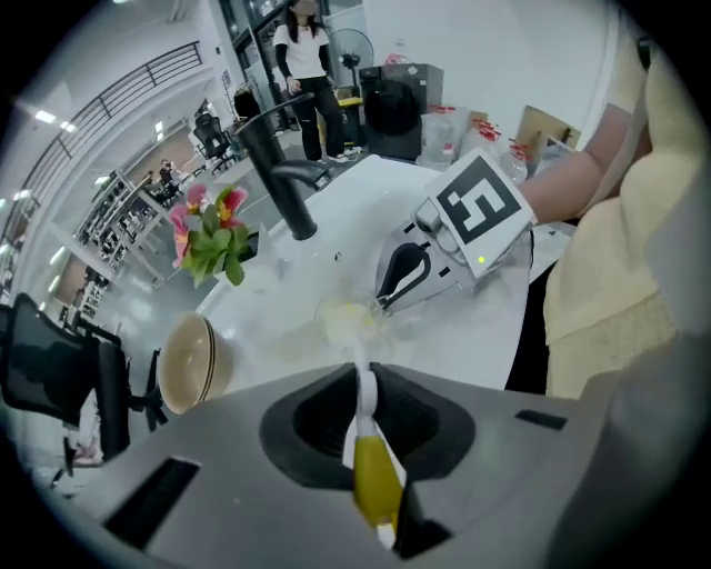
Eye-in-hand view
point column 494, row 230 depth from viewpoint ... 3.8 inches
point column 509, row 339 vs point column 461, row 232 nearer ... Point column 461, row 232
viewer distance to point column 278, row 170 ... 6.1 inches
